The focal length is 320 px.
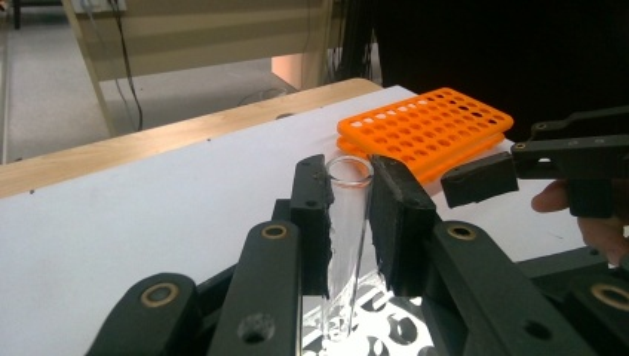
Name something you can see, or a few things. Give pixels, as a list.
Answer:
- clear glass test tube [344,245]

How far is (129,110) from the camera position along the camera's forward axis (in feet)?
5.675

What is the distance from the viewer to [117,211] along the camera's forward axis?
0.328 m

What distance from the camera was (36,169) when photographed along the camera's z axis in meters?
0.396

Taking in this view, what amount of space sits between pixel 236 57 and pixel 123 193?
4.489ft

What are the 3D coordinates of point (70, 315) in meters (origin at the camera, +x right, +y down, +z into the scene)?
(-0.185, 0.106, 0.243)

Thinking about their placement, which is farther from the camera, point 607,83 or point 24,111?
point 24,111

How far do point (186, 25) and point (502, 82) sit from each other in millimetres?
1253

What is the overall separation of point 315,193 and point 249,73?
245.7 cm

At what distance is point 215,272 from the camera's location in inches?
11.11

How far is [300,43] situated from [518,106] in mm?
1112

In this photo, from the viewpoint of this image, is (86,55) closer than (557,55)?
No

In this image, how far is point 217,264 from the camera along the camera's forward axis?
289 mm

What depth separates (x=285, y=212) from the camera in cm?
8.9

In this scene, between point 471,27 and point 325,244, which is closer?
point 325,244

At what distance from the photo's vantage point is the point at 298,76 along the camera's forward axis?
2.063 metres

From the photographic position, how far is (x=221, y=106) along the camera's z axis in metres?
1.934

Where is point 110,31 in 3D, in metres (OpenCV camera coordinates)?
(-0.789, -0.567, 1.242)
